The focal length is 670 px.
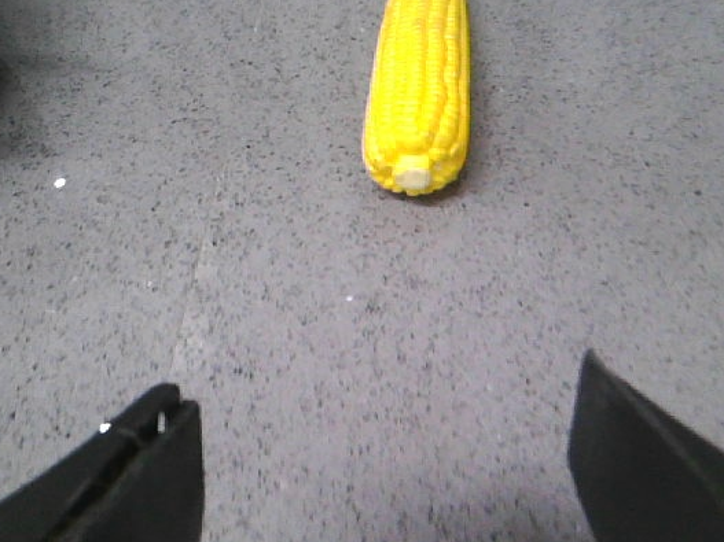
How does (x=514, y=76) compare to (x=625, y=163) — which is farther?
(x=514, y=76)

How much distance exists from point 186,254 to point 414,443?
0.454 feet

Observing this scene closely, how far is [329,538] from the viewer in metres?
0.26

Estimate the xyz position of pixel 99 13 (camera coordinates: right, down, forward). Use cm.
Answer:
(-16.1, -15.9, 41.4)

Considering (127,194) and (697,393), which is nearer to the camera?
(697,393)

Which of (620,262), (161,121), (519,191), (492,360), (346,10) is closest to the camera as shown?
(492,360)

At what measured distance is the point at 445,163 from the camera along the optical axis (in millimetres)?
305

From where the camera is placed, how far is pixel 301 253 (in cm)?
32.0

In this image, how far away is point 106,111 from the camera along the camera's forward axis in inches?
14.60

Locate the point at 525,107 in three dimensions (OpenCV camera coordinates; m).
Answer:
(0.088, -0.088, 0.362)

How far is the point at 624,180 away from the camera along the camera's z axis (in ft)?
1.10

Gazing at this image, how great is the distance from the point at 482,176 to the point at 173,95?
0.18 metres

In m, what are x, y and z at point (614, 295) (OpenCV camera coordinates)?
(0.113, 0.011, 0.303)

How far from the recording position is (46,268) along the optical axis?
0.32 m

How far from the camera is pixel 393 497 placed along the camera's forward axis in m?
0.26

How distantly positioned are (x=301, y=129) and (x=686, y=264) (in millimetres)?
201

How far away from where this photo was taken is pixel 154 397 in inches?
4.21

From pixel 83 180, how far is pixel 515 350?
0.755 feet

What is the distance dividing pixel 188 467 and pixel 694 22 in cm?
40.0

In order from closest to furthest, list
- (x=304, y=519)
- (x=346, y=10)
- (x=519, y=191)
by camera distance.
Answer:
(x=304, y=519), (x=519, y=191), (x=346, y=10)

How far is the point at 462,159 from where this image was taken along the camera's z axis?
0.31m

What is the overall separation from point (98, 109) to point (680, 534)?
36.4cm

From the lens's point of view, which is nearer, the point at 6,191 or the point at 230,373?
the point at 230,373
